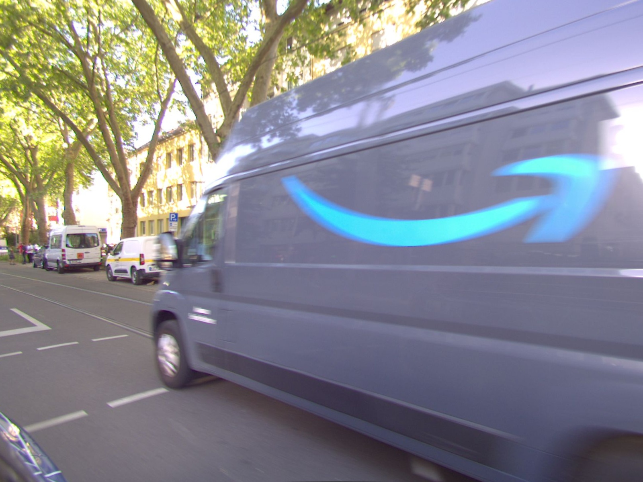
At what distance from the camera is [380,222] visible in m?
2.19

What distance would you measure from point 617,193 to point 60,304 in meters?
12.4

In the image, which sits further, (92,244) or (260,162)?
(92,244)

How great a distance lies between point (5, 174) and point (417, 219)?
59.0 m

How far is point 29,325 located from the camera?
305 inches

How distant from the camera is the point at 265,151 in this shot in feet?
10.1

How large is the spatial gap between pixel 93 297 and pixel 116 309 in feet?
10.9

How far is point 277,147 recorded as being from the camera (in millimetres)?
3020

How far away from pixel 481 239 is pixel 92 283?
18.8 meters

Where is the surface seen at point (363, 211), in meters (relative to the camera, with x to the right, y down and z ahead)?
(0.24, -0.16, 2.28)

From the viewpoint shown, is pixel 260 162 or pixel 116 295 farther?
pixel 116 295

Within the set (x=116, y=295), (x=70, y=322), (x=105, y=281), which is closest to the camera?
(x=70, y=322)

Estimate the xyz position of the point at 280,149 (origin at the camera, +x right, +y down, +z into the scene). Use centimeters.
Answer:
(-29, -65, 293)

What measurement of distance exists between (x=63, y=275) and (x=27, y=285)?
21.7 feet

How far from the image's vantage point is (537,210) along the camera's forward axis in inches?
61.7

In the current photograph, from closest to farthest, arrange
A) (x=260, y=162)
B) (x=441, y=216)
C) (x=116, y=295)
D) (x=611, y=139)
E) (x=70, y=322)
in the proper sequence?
(x=611, y=139) < (x=441, y=216) < (x=260, y=162) < (x=70, y=322) < (x=116, y=295)

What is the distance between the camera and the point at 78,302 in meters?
11.2

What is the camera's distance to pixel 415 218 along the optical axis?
6.70ft

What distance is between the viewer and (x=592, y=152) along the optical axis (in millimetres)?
1438

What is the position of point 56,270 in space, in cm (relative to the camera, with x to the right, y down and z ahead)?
(-1485, 163, 2321)

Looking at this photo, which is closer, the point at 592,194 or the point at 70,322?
the point at 592,194

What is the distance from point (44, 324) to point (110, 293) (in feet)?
18.5

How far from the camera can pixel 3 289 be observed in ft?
50.2
